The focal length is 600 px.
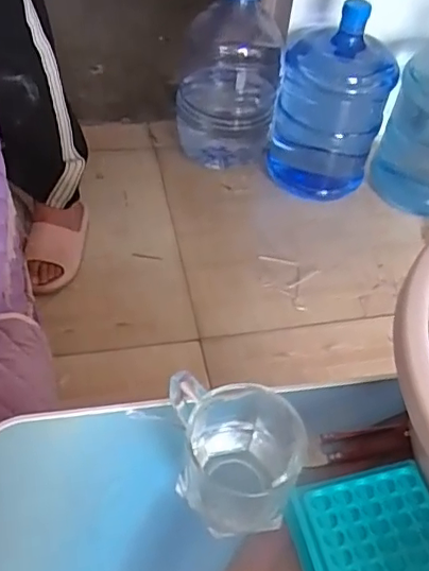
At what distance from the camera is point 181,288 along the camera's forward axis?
1.223 m

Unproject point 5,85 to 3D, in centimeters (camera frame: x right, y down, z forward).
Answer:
(-35.8, -34.4, 101.4)

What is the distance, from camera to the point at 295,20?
4.708ft

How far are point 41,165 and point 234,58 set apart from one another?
0.479 m

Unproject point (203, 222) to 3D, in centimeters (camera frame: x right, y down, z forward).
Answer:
(-2.5, -14.3, 134.9)

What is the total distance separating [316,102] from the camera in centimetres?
134.9

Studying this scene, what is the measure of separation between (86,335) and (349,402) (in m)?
0.716

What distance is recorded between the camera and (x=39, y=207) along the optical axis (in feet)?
3.829

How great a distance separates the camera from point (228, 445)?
0.433 m

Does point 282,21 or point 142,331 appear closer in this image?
point 142,331

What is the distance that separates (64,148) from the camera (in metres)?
1.151

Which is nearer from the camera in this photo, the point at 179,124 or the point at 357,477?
the point at 357,477

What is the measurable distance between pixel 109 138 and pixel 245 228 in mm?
429

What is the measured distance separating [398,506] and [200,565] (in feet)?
0.444

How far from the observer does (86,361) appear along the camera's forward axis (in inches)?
43.46

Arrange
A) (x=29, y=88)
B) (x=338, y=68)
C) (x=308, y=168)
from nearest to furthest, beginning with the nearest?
(x=29, y=88) < (x=338, y=68) < (x=308, y=168)

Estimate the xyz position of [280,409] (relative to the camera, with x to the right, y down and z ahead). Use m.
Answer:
(0.046, 0.086, 0.422)

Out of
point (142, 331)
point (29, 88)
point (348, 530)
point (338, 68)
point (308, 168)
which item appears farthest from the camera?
point (308, 168)

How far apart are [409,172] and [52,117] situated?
82.2 centimetres

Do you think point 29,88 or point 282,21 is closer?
point 29,88

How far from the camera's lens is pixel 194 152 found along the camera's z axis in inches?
57.42

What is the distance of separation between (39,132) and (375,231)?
733 mm

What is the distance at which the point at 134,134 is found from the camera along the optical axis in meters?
1.508
